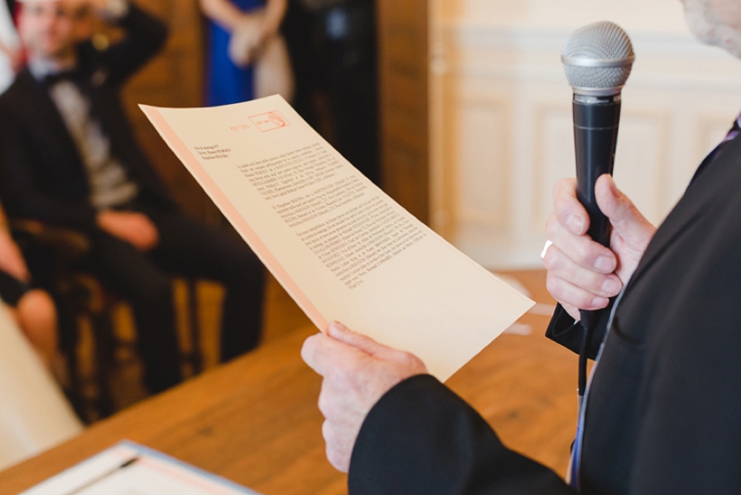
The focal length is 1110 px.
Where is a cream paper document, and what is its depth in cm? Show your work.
Location: (339, 234)
Opposite edges: (141, 107), (485, 346)
Size in the image = √((485 - 141)² + (346 - 107)²) = 419 px
Real size ≈ 27.7 cm
Depth = focal length × real size / size in the image = 1110 × 27.7 / 419 = 73.4 cm
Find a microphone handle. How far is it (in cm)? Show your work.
Location: (595, 163)
Opposite edges: (591, 328), (595, 96)
Size in the image = √((595 - 591)² + (328 - 96)²) = 232 px
Real size ≈ 15.2 cm
Depth = focal length × real size / size in the image = 1110 × 15.2 / 232 = 72.7 cm
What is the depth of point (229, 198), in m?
0.701
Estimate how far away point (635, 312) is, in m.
0.663
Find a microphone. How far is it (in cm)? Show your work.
Location: (596, 125)
Opposite edges: (583, 394), (602, 22)
Size in the image = √((602 - 583)² + (394 - 22)²) = 372 px
Real size ≈ 24.2 cm
Depth = focal length × real size / size in the image = 1110 × 24.2 / 372 = 72.2 cm
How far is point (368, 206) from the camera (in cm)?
75.9
